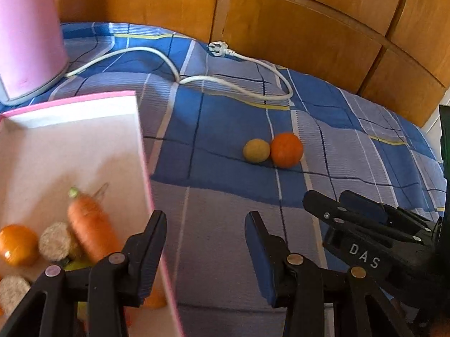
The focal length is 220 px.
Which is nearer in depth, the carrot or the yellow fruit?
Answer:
the carrot
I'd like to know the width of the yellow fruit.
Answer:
about 30 millimetres
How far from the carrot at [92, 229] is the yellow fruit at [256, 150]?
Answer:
about 171 millimetres
